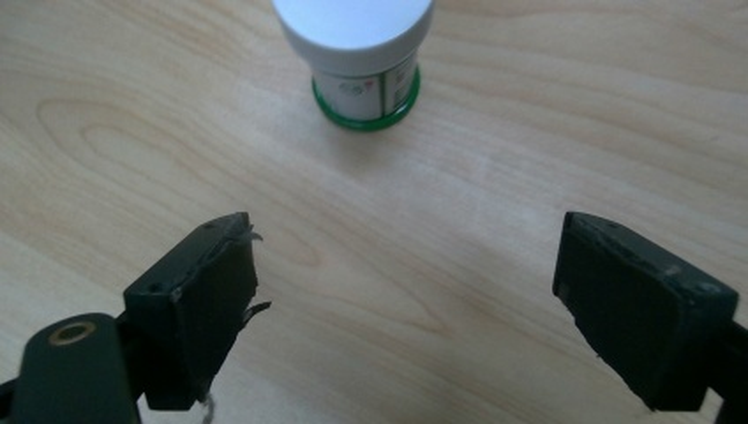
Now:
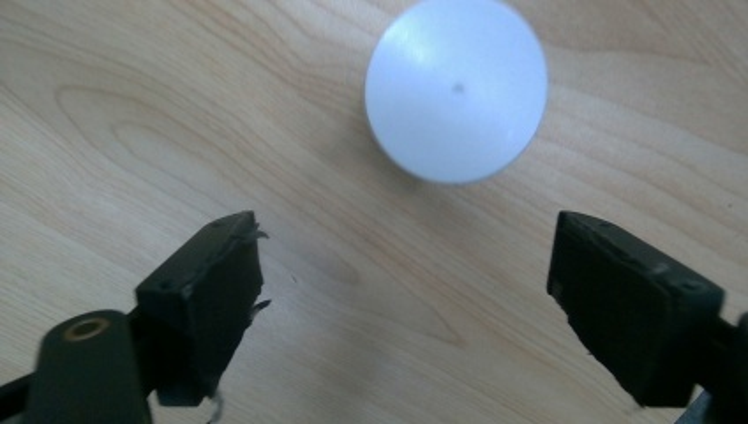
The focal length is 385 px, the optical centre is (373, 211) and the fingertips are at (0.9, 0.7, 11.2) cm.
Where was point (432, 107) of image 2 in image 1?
out of view
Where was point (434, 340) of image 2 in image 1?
[416, 329]
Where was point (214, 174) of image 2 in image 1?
[171, 163]
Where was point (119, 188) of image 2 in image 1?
[80, 186]
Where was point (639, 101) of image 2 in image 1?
[579, 51]
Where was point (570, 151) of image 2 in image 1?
[526, 104]
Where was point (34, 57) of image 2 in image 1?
[24, 79]
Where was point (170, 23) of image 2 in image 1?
[142, 41]
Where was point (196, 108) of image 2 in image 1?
[159, 106]
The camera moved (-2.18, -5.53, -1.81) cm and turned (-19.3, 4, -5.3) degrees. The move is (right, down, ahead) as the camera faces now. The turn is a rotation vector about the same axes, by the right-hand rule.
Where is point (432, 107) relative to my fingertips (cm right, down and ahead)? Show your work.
Same point in image 1: out of view, so can't triangulate
Depth ≈ 8.3 cm
Right of the camera = (x - centre x) * depth / focal length = (432 - 373) * 8.3 / 385 = 1.3 cm
Down from the camera = (y - centre y) * depth / focal length = (107 - 211) * 8.3 / 385 = -2.2 cm
Offset = (right, down, depth) - fingertips = (1.3, -2.2, 8.3) - (0.9, 0.7, 11.2) = (0.4, -2.9, -2.9) cm
If I closed now, would that point be between the fingertips? no
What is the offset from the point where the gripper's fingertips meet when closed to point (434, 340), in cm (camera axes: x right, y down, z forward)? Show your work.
Same point in image 1: (416, 329)
Lens distortion: small
Without the rotation = (416, 329) rotated by (19.3, -4, 5.3) degrees = (383, 198)
Parallax in y = 198 - 340 = -142 px
Pixels from centre = 198 - 211 = -13 px
Depth = (focal length * move down - pixels from centre * move ahead) / parallax = (385 * (-5.53) - (-13) * (-1.81)) / (-142) = (-2129.05 - 23.53) / (-142) = -2152.58 / (-142) = 15.2 cm
Right of the camera = (x - centre x) * depth / focal length = (434 - 373) * 15.2 / 385 = 2.4 cm
Down from the camera = (y - centre y) * depth / focal length = (340 - 211) * 15.2 / 385 = 5.1 cm
Offset = (right, down, depth) - fingertips = (2.4, 5.1, 15.2) - (0.9, 0.7, 11.2) = (1.5, 4.4, 4.0) cm
If I closed now, would that point be between the fingertips? no
